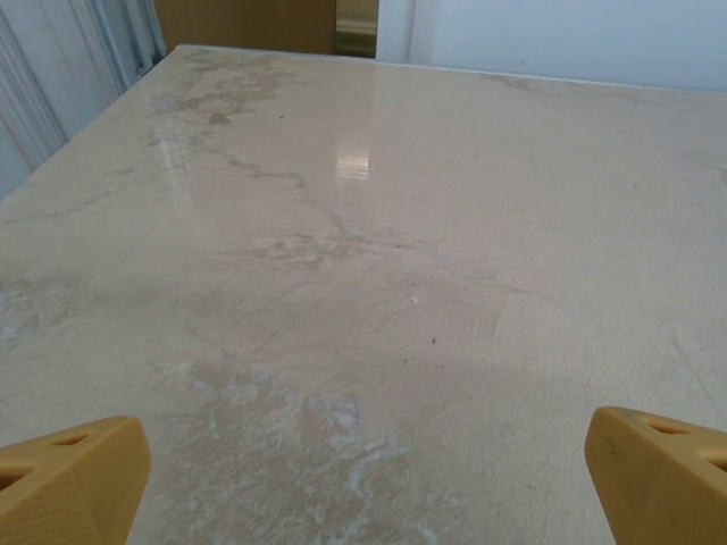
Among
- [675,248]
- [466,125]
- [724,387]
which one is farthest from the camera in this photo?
[466,125]

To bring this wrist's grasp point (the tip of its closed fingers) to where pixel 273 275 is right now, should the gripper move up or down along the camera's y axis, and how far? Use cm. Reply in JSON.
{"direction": "up", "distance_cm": 3.1}

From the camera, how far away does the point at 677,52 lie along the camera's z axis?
45.4 centimetres

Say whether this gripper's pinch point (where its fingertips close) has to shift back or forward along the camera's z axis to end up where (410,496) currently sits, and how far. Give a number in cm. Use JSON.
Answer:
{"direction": "forward", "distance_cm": 5.9}

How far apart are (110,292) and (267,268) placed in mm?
75

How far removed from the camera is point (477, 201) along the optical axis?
0.890 feet

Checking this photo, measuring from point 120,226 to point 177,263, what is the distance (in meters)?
0.049

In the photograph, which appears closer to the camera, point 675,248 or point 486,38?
point 675,248

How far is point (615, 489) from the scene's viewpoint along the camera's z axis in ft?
0.275

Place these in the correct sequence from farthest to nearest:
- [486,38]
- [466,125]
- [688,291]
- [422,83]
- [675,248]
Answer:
[486,38], [422,83], [466,125], [675,248], [688,291]

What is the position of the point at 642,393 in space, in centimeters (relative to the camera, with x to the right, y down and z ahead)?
(11.8, 5.2, 18.3)

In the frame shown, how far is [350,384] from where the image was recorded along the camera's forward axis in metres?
0.182

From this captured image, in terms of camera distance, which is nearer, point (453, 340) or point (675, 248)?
point (453, 340)

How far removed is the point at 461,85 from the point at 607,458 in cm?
36.5

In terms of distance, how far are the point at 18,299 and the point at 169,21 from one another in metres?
0.372

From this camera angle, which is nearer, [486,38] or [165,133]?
[165,133]

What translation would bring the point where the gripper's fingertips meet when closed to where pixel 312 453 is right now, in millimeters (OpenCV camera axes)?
(-18, 33, 68)

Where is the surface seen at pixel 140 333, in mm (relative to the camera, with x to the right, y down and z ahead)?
(-97, 28, 196)

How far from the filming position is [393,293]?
0.713 ft

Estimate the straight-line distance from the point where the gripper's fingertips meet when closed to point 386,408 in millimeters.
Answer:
85

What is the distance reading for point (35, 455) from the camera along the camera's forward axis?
74 millimetres

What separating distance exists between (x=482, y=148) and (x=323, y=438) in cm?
23.5

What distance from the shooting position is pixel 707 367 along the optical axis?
193 millimetres

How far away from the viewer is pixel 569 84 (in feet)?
1.304

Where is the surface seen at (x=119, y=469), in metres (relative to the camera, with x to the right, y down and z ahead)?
(-0.047, 0.039, 0.085)

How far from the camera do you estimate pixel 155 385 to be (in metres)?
0.179

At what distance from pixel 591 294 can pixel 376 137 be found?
180mm
